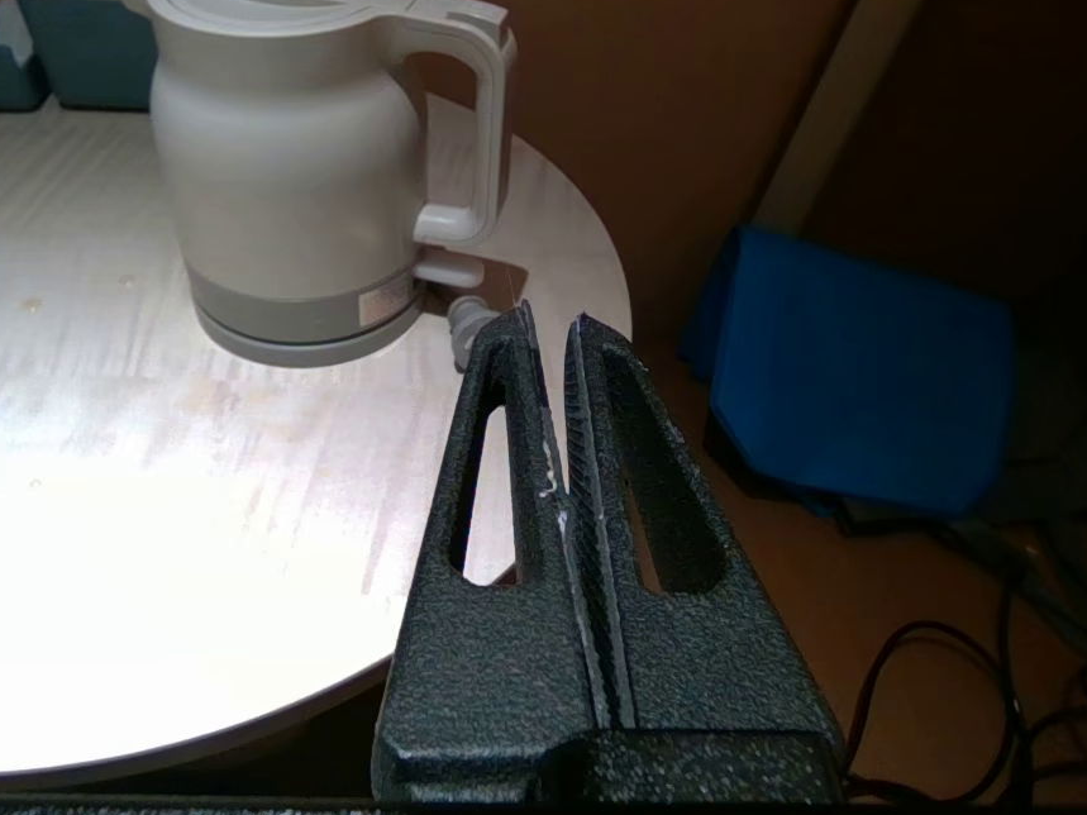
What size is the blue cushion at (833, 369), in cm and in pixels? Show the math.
True span ≈ 28.3 cm
Edge pixels: (716, 344), (1009, 409)
Apparent span = √((1009 − 716)² + (409 − 344)²) = 300 px
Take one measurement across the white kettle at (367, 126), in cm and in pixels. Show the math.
True span ≈ 17.0 cm
Edge pixels: (165, 176), (508, 93)
Apparent span = √((508 − 165)² + (176 − 93)²) = 353 px
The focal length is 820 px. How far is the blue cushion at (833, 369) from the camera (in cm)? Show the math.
Depth = focal length × true span ÷ apparent span = 820 × 28.3 ÷ 300 = 77.4 cm
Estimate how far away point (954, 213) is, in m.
0.819
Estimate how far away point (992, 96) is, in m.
0.727
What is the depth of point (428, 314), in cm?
47.6
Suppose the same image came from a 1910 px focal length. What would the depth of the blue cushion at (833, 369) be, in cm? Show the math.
Depth = focal length × true span ÷ apparent span = 1910 × 28.3 ÷ 300 = 180.2 cm
